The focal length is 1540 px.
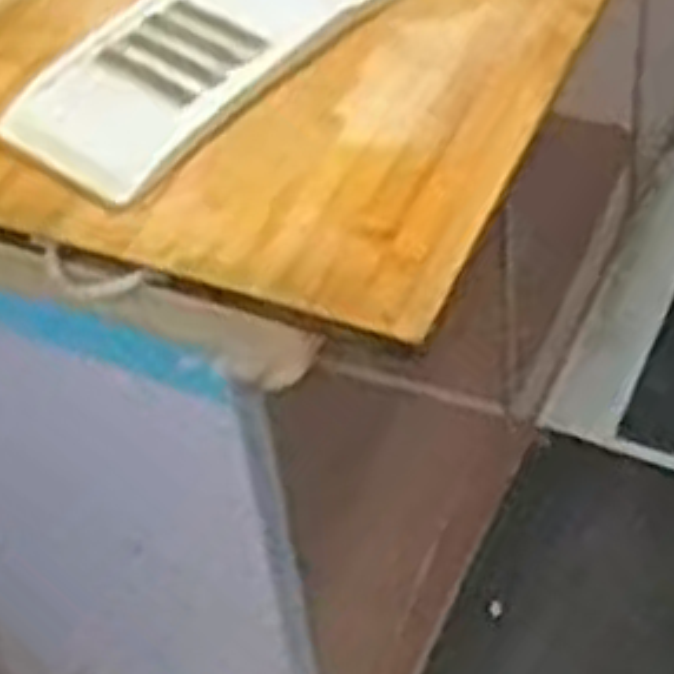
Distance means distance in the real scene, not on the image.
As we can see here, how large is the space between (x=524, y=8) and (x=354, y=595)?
704 millimetres

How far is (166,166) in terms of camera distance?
0.837m

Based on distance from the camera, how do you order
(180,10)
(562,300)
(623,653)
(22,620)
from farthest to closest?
(562,300) → (623,653) → (22,620) → (180,10)

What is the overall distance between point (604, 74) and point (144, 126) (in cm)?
116.8

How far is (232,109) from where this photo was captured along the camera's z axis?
862 millimetres

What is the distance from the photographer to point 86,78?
2.871ft

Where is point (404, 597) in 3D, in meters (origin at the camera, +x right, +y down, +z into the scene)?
(0.065, 0.248, 1.484)

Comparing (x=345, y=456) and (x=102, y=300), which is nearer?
(x=102, y=300)

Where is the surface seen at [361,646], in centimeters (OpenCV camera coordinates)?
(2.3, 28.6, 144.1)

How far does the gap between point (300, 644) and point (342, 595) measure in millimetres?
424

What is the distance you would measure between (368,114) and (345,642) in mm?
694

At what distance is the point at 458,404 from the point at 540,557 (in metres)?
0.178

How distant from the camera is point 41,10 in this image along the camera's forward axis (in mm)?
964

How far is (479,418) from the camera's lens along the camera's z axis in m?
1.599

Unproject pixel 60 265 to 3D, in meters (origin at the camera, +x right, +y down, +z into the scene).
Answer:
(-0.147, -0.039, 0.829)

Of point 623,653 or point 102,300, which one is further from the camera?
point 623,653

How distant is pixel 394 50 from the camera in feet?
2.955

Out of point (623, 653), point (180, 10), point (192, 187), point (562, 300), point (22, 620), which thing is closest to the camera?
point (192, 187)

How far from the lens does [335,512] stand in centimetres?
149.4

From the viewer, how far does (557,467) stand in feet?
5.259

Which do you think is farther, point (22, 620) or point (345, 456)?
point (345, 456)

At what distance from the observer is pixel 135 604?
1.106 meters

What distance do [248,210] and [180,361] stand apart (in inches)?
4.07
